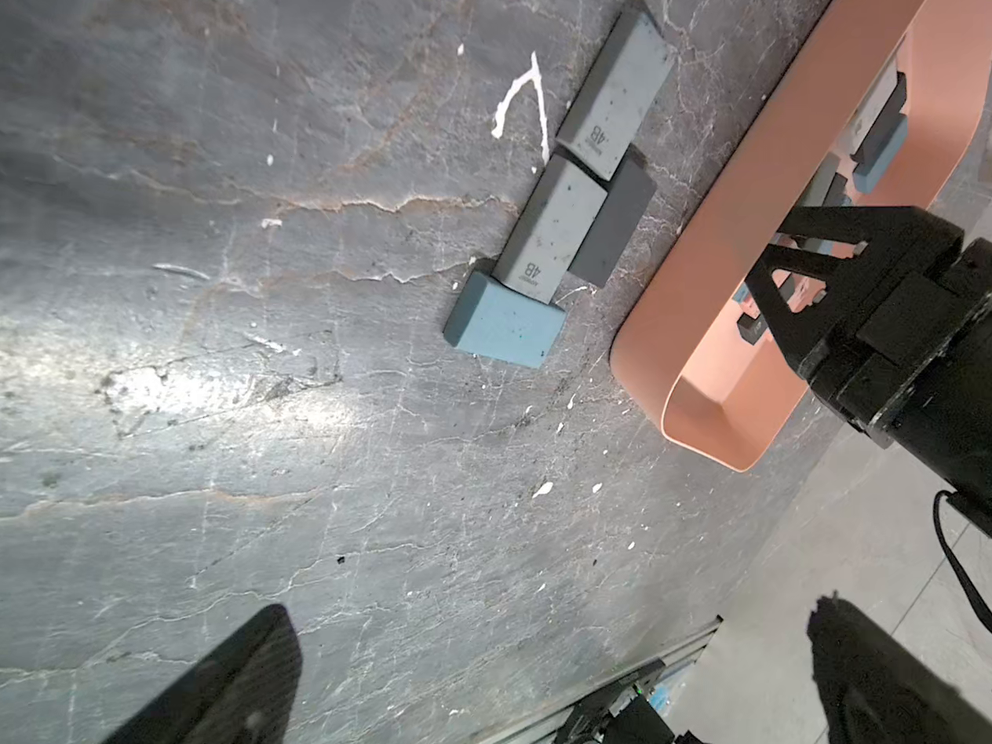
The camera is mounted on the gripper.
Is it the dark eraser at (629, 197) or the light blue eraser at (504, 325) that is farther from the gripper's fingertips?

the dark eraser

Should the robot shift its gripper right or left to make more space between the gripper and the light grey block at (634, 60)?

left

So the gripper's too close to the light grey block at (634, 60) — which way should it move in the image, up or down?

down

